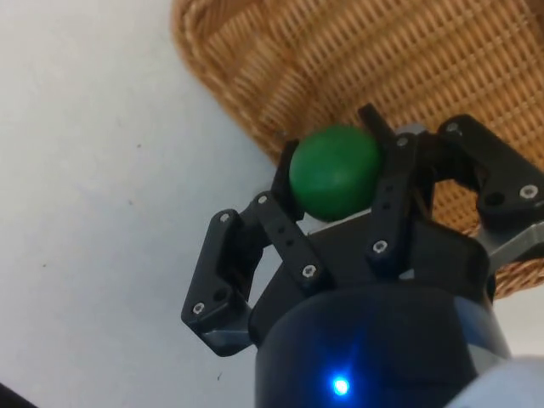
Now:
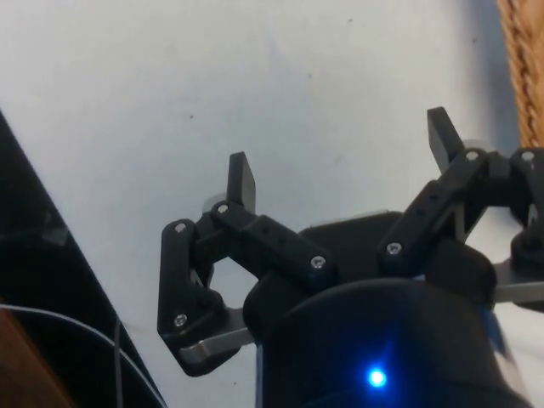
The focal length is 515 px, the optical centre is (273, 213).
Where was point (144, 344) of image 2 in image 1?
out of view
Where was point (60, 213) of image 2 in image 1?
out of view
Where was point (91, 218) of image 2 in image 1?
[13, 369]
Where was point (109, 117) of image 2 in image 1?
out of view
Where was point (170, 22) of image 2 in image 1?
out of view
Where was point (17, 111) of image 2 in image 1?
out of view
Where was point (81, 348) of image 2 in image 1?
out of view
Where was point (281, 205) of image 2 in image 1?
[173, 313]
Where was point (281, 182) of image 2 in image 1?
[161, 295]
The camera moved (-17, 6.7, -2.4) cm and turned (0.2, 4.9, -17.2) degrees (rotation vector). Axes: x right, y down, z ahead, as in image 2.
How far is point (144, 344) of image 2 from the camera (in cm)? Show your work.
In image 1: out of view, so can't triangulate
Estimated depth ~ 68.9 cm
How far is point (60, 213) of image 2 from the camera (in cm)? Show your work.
In image 1: out of view, so can't triangulate
Estimated depth ~ 56.3 cm
